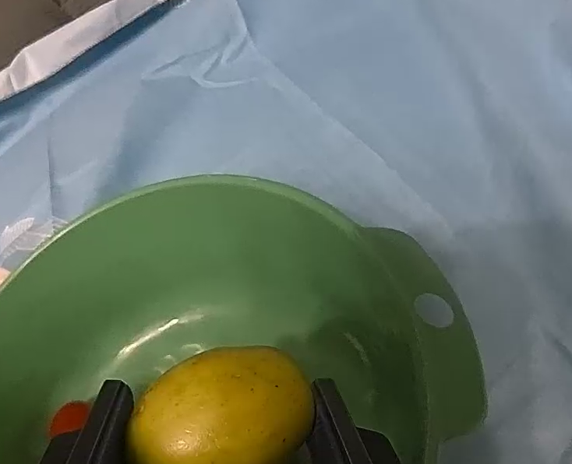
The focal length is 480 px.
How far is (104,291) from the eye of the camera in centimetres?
21.7

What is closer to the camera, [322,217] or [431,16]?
[322,217]

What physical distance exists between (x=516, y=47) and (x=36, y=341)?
1.180 feet

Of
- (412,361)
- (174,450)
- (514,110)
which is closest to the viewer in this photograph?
(174,450)

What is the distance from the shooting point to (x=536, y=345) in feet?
0.580

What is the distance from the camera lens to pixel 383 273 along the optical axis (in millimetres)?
135

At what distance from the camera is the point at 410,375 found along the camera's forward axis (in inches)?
4.77

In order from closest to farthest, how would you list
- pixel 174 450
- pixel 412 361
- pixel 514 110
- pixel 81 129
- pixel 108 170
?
1. pixel 174 450
2. pixel 412 361
3. pixel 514 110
4. pixel 108 170
5. pixel 81 129

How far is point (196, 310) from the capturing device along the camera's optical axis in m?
0.228

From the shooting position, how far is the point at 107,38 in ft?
1.530

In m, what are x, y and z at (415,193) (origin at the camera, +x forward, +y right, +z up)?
(0.250, 0.069, 0.021)

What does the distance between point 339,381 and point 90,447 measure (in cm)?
12.6

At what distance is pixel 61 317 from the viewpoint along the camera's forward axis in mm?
211

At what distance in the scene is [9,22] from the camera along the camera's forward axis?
1.495 feet

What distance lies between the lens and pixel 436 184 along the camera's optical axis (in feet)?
0.819

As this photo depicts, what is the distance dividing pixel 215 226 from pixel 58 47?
383mm

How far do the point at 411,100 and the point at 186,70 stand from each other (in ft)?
0.608

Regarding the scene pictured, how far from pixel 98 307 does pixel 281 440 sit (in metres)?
0.155

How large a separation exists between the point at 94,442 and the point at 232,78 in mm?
343

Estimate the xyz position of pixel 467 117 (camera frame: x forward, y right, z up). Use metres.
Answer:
(0.274, 0.112, 0.071)

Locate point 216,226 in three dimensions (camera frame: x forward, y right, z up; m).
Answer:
(0.199, -0.029, 0.002)

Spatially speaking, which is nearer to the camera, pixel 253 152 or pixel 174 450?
pixel 174 450

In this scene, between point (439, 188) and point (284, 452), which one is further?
point (439, 188)
